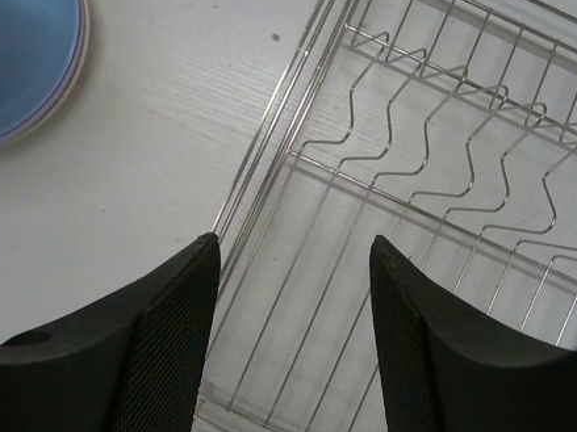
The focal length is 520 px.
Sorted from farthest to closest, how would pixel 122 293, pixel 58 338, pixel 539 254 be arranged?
1. pixel 539 254
2. pixel 122 293
3. pixel 58 338

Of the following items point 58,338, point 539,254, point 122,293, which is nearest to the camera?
point 58,338

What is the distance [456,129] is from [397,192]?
71 mm

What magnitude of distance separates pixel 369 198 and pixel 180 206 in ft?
0.49

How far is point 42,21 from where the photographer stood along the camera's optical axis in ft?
1.30

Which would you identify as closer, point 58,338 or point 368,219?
point 58,338

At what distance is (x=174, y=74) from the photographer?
1.355 feet

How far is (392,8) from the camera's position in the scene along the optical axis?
410 millimetres

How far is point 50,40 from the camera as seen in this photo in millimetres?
394

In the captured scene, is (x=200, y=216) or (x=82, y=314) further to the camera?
(x=200, y=216)

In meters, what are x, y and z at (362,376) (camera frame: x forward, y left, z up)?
(0.409, -0.058, -0.126)

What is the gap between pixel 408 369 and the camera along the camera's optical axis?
0.09 metres

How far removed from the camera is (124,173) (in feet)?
1.35

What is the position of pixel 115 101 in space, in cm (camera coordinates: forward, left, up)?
(41.4, 13.8, 9.2)

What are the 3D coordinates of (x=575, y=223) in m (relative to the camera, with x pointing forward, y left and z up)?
(0.406, -0.234, -0.007)

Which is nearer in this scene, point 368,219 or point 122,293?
point 122,293

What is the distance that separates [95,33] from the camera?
414 millimetres

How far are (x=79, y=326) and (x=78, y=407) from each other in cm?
2.3

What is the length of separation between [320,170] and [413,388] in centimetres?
33.1

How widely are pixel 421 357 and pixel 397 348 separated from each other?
0.02 meters

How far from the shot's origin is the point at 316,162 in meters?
0.41

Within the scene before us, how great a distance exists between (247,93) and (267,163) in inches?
2.30

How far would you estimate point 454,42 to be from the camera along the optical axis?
40.9 cm
